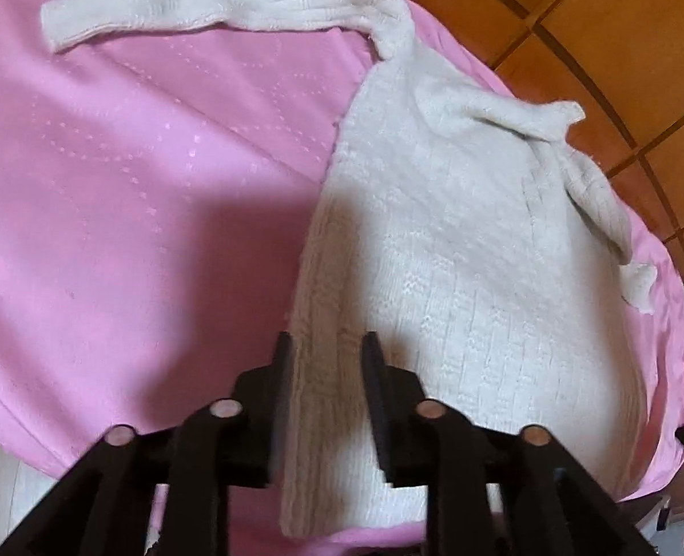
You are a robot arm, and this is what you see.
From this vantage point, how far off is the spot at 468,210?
Roughly 24.1cm from the viewpoint.
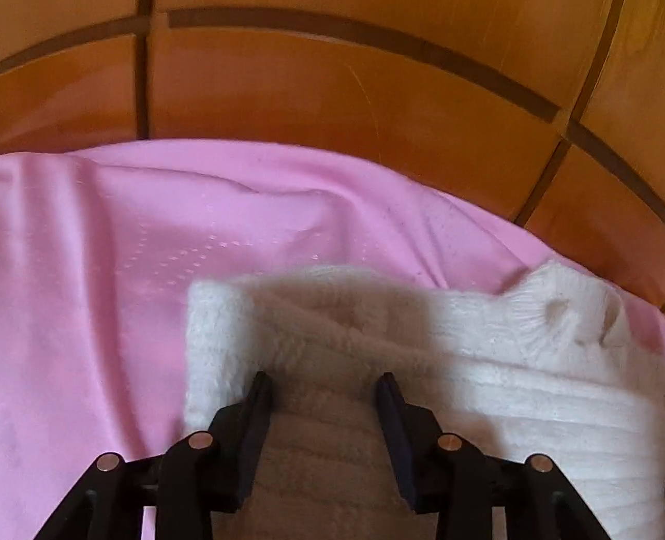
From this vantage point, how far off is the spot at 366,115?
Roughly 28.4cm from the viewpoint.
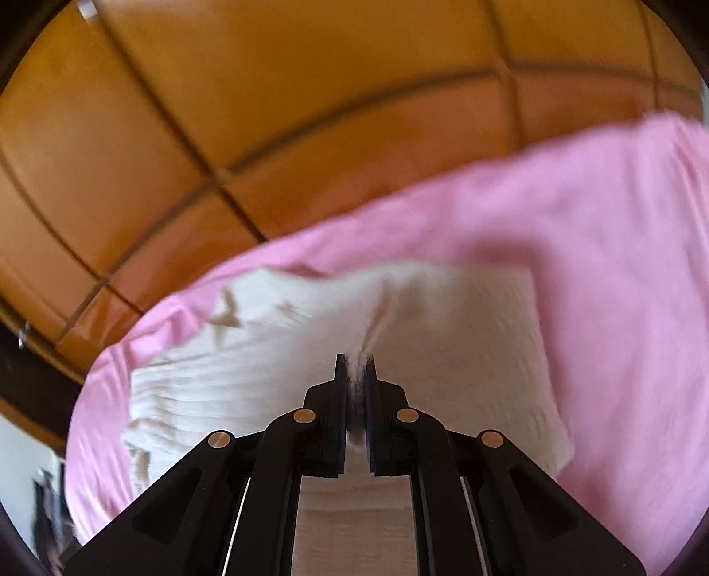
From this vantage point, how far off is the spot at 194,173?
Roughly 27.7cm from the viewpoint.
